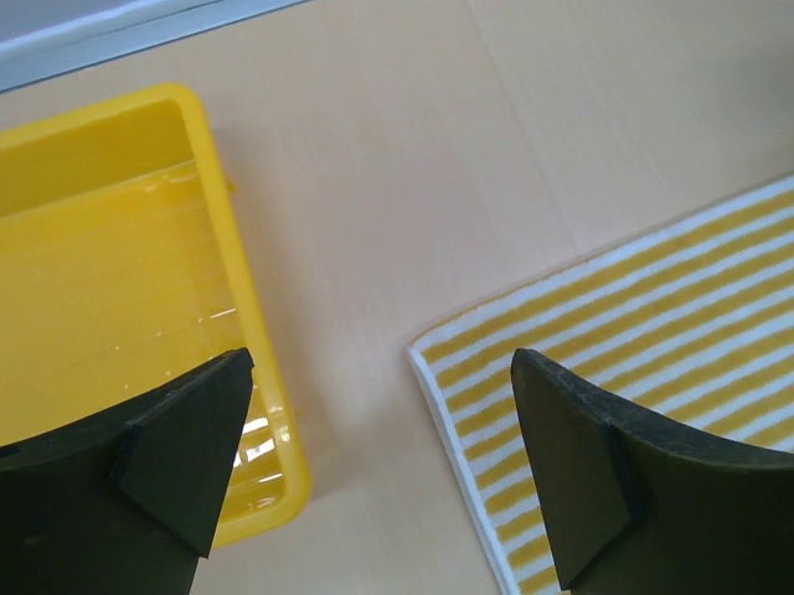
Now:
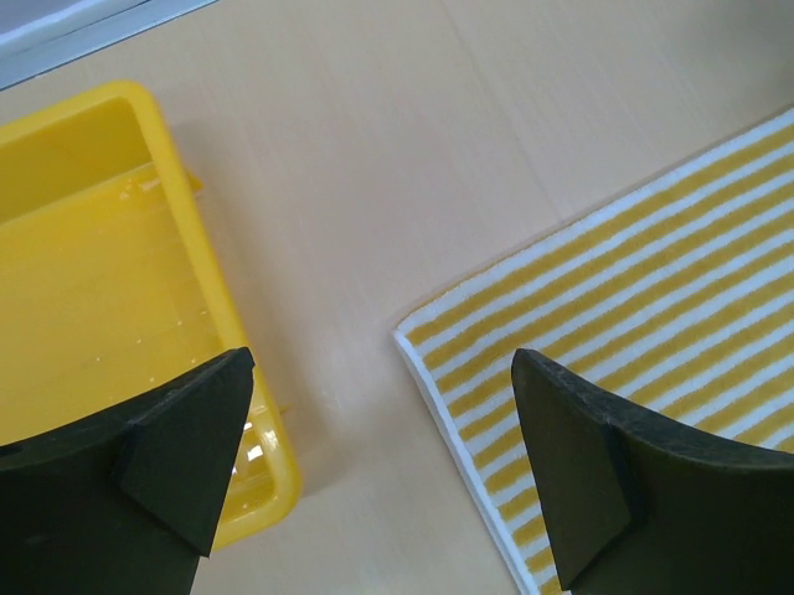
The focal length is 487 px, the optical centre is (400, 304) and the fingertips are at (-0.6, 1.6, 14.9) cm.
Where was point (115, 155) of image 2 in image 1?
[155, 152]
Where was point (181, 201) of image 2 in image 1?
[218, 201]
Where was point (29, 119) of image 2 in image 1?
[79, 112]
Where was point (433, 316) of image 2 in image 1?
[448, 336]
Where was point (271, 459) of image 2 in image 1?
[283, 461]
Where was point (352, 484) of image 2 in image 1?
[357, 491]
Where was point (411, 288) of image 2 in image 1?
[429, 307]
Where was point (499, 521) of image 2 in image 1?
[496, 541]
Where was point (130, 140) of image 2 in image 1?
[172, 139]
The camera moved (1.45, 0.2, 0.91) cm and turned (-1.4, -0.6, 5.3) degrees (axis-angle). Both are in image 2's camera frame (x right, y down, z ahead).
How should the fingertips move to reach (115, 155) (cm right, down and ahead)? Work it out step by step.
In image 1: (155, 152)
Lens distortion: small
Without the rotation = (155, 152) rotated by (1.4, 0.6, -5.3) degrees = (146, 163)
Shift in x = 146 - 115 = 31 px
Pixels from centre = 146 - 400 = -254 px
Depth = (focal length · move right - pixels from centre · move ahead) / shift = (487 · 1.45 - (-254) · 0.91) / 31 = (706.15 - (-231.14)) / 31 = 937.29 / 31 = 30.2 cm
Right of the camera ≈ -17.9 cm
Down from the camera ≈ -9.4 cm
From the fingertips = (right, down, depth) - fingertips = (-17.9, -9.4, 30.2) - (-0.6, 1.6, 14.9) = (-17.3, -11.0, 15.3) cm
Between the fingers? no
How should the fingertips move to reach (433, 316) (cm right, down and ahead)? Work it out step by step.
In image 1: (448, 336)
Lens distortion: small
Without the rotation = (448, 336) rotated by (1.4, 0.6, -5.3) degrees = (455, 319)
Shift in x = 455 - 433 = 22 px
Pixels from centre = 455 - 400 = 55 px
Depth = (focal length · move right - pixels from centre · move ahead) / shift = (487 · 1.45 - 55 · 0.91) / 22 = (706.15 - 50.05) / 22 = 656.1 / 22 = 29.8 cm
Right of the camera = (x - centre x) · depth / focal length = (433 - 400) · 29.8 / 487 = 2.0 cm
Down from the camera = (y - centre y) · depth / focal length = (316 - 304) · 29.8 / 487 = 0.7 cm
From the fingertips = (right, down, depth) - fingertips = (2.0, 0.7, 29.8) - (-0.6, 1.6, 14.9) = (2.6, -0.9, 14.9) cm
Between the fingers? no
